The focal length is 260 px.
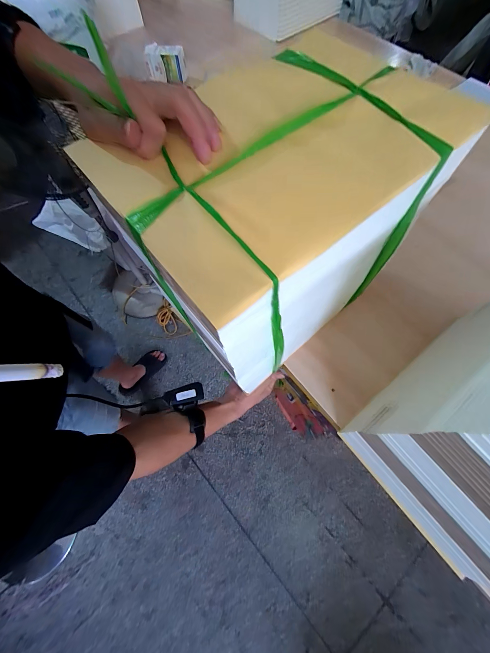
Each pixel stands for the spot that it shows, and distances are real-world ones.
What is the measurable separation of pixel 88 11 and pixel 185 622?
212.0cm

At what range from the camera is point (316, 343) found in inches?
22.79

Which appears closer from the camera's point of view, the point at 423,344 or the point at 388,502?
the point at 423,344

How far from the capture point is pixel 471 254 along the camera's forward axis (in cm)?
64.5

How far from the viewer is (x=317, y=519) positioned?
1.140m

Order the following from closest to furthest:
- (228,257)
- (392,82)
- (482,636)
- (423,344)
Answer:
(228,257) → (392,82) → (423,344) → (482,636)

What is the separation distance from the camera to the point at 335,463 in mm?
1197

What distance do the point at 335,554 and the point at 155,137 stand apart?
1.459m

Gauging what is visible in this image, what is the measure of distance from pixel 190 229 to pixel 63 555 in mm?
1516

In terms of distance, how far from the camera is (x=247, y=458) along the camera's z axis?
1.228m

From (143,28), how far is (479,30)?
6.099ft

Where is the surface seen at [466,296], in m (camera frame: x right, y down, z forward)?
(0.503, -0.068, 0.602)

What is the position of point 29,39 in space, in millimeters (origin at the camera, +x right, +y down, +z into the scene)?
(-218, -290, 268)

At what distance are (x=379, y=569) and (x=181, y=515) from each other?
0.840 meters

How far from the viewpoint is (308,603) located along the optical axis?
40.90 inches

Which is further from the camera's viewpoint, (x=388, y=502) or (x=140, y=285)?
(x=140, y=285)

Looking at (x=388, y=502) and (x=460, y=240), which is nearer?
(x=460, y=240)

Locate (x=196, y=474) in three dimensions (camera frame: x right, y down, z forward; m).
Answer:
(-0.220, 0.667, 1.196)

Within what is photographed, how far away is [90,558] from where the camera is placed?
1080 mm

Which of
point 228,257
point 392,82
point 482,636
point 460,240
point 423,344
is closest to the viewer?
point 228,257

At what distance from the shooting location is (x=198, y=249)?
221 mm

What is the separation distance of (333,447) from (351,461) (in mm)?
94

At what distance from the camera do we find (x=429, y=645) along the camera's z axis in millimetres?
983
